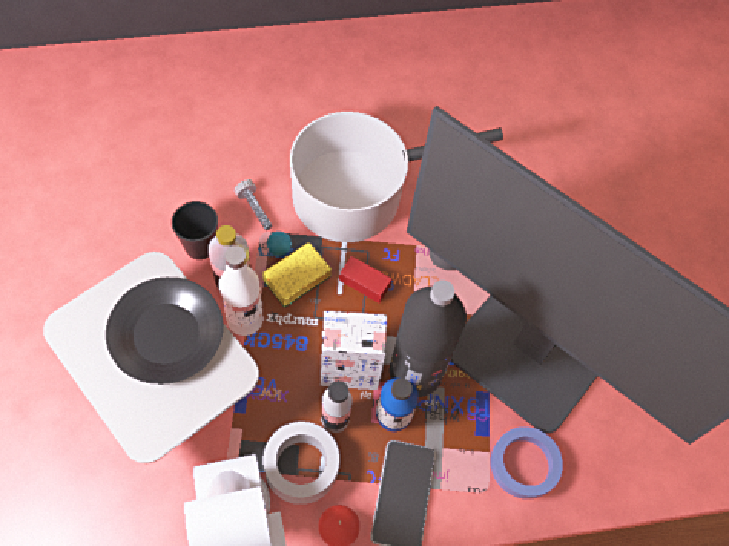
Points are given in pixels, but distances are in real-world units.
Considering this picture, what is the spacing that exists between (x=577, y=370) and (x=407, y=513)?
36.8 centimetres

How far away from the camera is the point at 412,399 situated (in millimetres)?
1284

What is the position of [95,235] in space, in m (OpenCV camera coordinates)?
(-0.468, -0.066, 1.489)

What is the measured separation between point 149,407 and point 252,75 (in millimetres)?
737

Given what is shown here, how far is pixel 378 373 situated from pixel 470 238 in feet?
0.828

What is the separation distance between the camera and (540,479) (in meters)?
1.349

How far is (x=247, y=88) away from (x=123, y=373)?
66.6cm

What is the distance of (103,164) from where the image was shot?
1.553m

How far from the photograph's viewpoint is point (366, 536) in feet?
4.245

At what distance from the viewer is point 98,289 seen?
128.4 centimetres

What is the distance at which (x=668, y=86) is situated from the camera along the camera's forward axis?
171.5cm

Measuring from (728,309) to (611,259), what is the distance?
0.145m

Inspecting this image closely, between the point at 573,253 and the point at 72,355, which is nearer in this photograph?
the point at 573,253

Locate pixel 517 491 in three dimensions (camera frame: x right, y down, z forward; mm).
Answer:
(232, 330, 1314)

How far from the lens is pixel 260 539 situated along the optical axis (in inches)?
37.31

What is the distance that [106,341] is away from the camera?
1.226 meters

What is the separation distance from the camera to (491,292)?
4.383 feet

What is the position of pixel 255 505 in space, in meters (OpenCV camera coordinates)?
(-0.121, 0.258, 0.958)

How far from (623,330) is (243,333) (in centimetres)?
60.2
